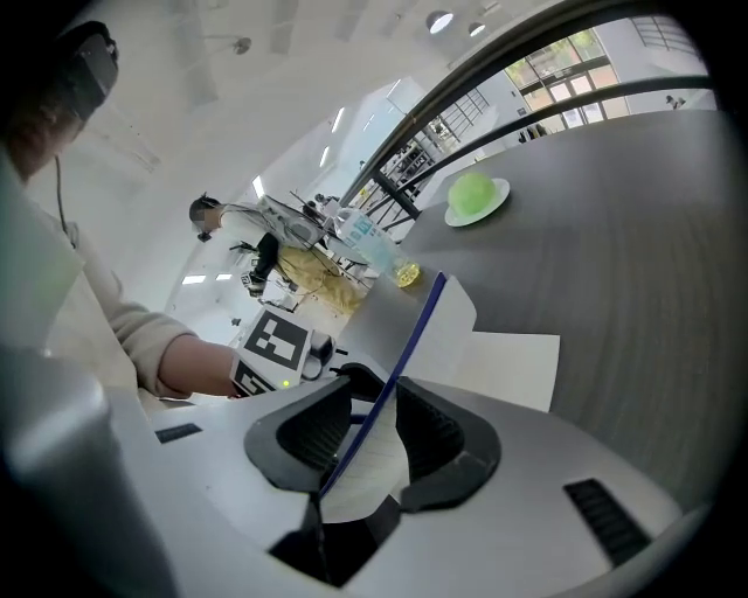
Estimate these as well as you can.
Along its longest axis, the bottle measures 191 millimetres.
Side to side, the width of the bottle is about 57 millimetres.
